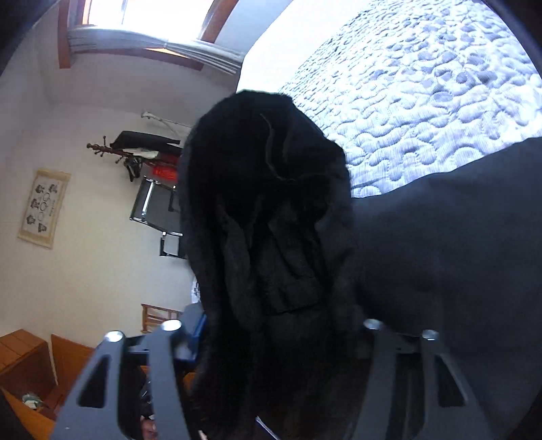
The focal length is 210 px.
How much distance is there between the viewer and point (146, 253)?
6.277 feet

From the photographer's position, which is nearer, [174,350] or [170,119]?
[174,350]

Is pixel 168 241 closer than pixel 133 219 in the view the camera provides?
No

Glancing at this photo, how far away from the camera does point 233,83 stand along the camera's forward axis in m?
1.800

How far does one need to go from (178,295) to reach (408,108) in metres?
2.358

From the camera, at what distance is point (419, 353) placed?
5.4 cm

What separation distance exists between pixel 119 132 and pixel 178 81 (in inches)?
36.56

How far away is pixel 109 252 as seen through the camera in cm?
169.8

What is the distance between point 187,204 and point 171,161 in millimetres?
2146

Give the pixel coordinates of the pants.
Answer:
[271,237]

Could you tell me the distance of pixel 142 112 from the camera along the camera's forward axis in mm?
1970

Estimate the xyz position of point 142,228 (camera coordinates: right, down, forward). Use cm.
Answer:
(-135.1, -2.2, 191.6)

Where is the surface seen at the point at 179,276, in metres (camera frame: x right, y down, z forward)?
(-0.990, 0.494, 2.069)

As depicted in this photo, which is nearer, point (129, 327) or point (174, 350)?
point (174, 350)

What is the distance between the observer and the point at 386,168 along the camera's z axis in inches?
6.39

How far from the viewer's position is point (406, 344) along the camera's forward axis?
62mm

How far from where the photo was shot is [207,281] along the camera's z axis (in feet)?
0.289

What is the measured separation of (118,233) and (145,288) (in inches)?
25.47

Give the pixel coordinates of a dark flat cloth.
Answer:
(457, 237)
